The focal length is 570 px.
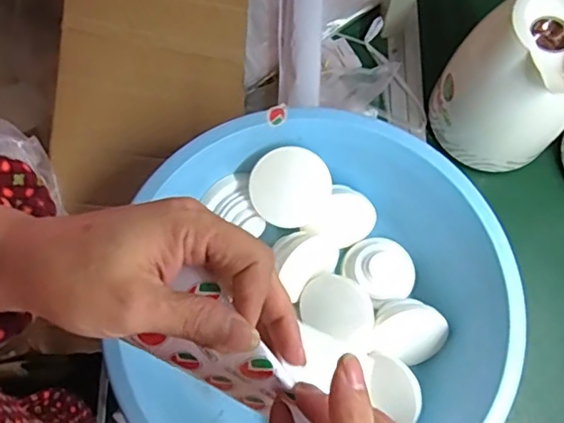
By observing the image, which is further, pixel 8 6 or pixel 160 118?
pixel 8 6

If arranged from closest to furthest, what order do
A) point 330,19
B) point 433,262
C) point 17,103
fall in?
point 433,262 < point 330,19 < point 17,103

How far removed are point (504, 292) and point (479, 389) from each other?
9.5 cm

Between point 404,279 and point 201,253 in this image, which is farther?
point 404,279

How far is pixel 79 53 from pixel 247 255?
0.477m

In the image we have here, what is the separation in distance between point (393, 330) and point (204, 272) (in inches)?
14.17

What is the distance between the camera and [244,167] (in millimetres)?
602

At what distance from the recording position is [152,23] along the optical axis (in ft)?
2.269

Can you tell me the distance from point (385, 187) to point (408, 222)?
48mm

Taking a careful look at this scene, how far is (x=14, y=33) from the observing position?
0.845 metres

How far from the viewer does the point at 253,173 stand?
58.8 centimetres

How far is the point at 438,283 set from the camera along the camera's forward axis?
0.630 meters

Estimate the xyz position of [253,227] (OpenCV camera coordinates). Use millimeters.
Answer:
(-31, 17, 614)

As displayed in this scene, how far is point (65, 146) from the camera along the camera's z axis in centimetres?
62.6

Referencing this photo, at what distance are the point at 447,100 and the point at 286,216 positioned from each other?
0.231 meters

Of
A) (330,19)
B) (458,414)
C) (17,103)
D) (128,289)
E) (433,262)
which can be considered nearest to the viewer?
(128,289)

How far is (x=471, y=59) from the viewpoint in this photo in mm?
613

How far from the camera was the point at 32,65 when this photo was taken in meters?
0.881

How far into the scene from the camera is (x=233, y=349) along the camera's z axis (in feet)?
0.880

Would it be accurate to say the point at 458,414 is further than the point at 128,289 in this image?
Yes

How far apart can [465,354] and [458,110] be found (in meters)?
0.269

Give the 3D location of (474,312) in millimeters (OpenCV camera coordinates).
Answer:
(196, 103, 582)

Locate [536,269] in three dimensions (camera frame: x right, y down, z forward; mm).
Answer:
(308, 71, 691)
